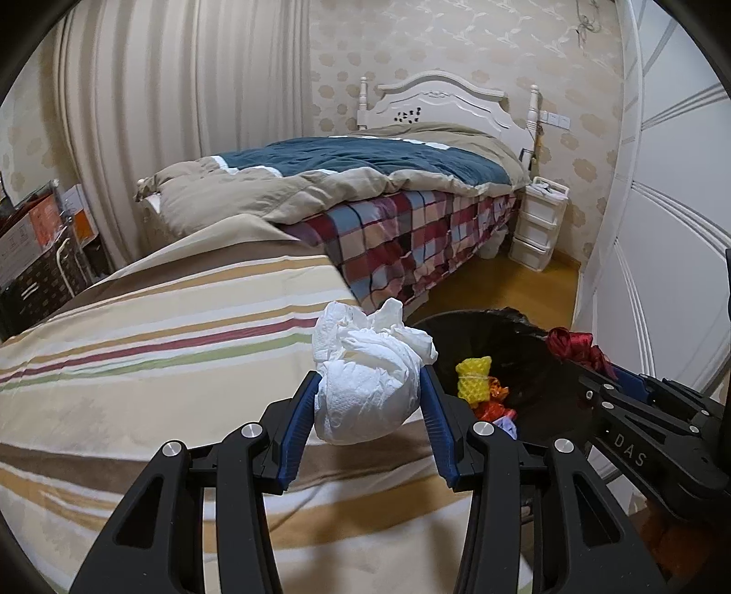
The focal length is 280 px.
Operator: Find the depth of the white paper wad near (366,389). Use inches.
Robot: 3.9 inches
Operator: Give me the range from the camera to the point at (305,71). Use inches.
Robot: 68.5 inches
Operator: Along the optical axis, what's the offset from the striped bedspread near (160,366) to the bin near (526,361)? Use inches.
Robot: 6.3 inches
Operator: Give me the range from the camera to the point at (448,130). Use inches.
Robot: 62.2 inches
